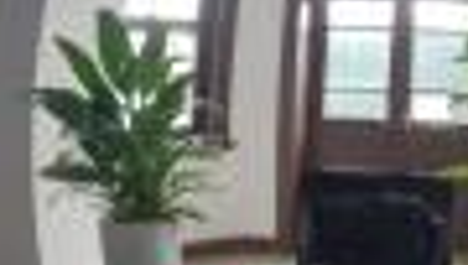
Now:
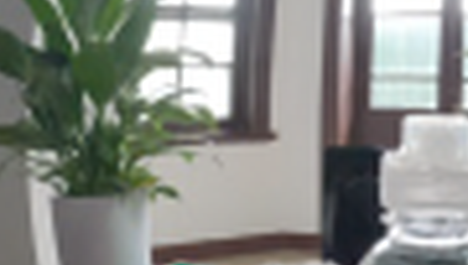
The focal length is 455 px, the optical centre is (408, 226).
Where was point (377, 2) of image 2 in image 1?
[332, 16]
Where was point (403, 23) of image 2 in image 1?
[356, 37]
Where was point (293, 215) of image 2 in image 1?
[253, 220]
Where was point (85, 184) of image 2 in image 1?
[132, 212]
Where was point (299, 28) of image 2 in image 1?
[258, 41]
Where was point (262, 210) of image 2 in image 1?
[222, 214]
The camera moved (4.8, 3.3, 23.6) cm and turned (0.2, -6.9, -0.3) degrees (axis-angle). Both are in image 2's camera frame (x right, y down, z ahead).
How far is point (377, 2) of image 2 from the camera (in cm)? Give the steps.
Same point in image 1: (332, 16)
Lens distortion: too large to triangulate
Depth by eye ≈ 313.4 cm
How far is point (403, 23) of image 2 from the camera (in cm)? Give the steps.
Same point in image 1: (356, 37)
Lens distortion: too large to triangulate
Depth by eye ≈ 317.2 cm
